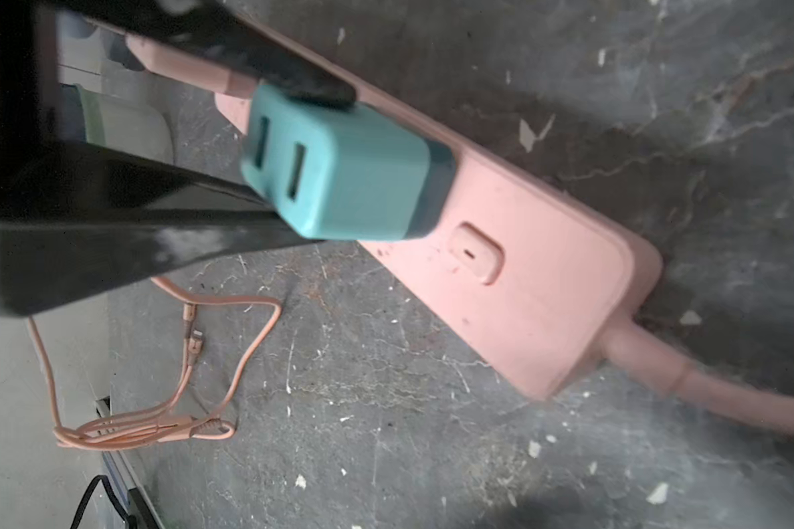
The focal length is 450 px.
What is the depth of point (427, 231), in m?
0.14
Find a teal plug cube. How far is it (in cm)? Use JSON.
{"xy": [342, 172], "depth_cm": 10.4}
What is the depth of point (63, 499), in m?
0.70
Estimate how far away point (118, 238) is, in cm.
10.1
